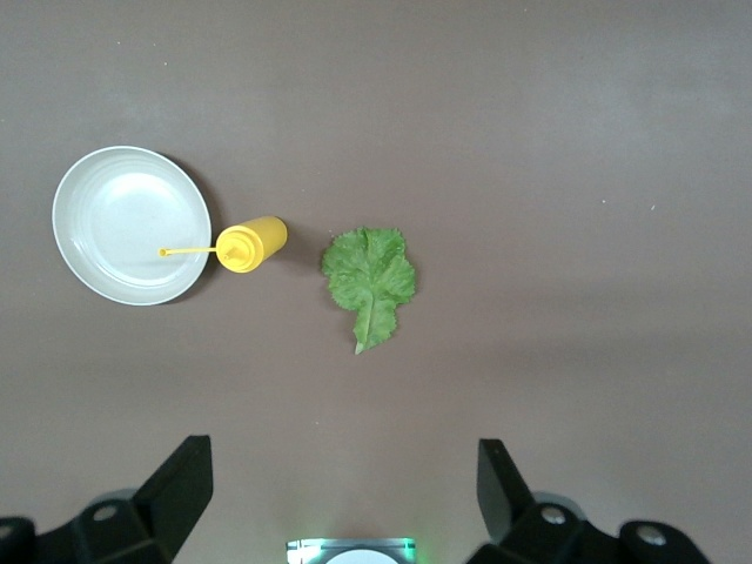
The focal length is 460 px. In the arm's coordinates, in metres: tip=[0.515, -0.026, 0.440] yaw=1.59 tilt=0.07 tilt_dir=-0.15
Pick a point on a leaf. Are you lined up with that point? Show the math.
Leaf: pixel (369, 273)
Spot straight below the gripper: (371, 268)
Gap right in the picture ≈ -0.002 m
Gap up in the picture ≈ -0.006 m
Picture right, in the arm's axes = (cos(yaw), sin(yaw)) = (cos(1.59), sin(1.59)) = (-0.019, 1.000)
Picture up, in the arm's axes = (-sin(yaw), cos(yaw)) = (-1.000, -0.019)
Move = gap right · picture right + gap up · picture up = -0.002 · (-0.019, 1.000) + (-0.006) · (-1.000, -0.019) = (0.006, -0.002) m
New position = tip + move = (0.515, -0.026) + (0.006, -0.002) = (0.521, -0.028) m
Distance to move = √(0.006² + (-0.002)²) = 0.006 m
Lined up (within 0.02 m)? 0.006 < 0.02, so yes
